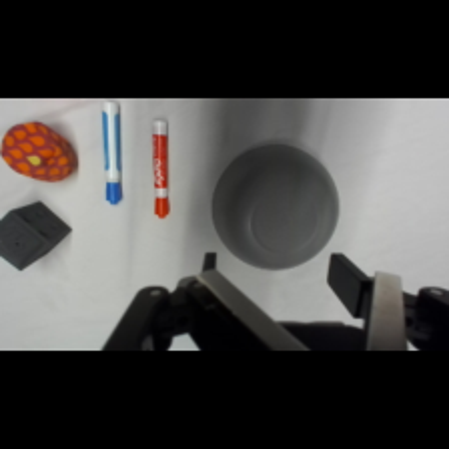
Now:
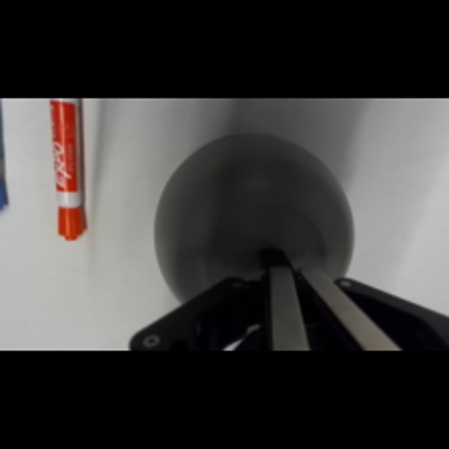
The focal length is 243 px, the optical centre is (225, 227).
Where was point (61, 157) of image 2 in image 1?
[159, 167]
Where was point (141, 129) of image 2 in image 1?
[202, 147]
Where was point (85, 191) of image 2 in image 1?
[169, 187]
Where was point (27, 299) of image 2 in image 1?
[131, 258]
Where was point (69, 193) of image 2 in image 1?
[162, 188]
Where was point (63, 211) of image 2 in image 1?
[158, 199]
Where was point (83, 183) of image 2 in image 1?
[168, 182]
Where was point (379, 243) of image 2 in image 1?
[358, 211]
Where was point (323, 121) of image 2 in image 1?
[315, 134]
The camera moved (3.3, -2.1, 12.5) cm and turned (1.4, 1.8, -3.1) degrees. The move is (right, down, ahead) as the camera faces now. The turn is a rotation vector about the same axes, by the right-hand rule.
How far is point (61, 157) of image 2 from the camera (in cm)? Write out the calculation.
In image 1: (159, 167)
Lens distortion: small
Without the rotation = (159, 167) rotated by (-1.4, -1.8, 3.1) degrees = (154, 169)
Shift in x = 154 - 61 = 93 px
Pixels from centre = 154 - 225 = -71 px
Depth = (focal length * move right - pixels from centre * move ahead) / shift = (243 * 3.3 - (-71) * 12.5) / 93 = (801.9 - (-887.5)) / 93 = 1689.4 / 93 = 18.2 cm
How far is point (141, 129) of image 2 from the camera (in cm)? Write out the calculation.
In image 1: (202, 147)
Lens distortion: small
Without the rotation = (202, 147) rotated by (-1.4, -1.8, 3.1) degrees = (199, 152)
Shift in x = 199 - 141 = 58 px
Pixels from centre = 199 - 225 = -26 px
Depth = (focal length * move right - pixels from centre * move ahead) / shift = (243 * 3.3 - (-26) * 12.5) / 58 = (801.9 - (-325)) / 58 = 1126.9 / 58 = 19.4 cm
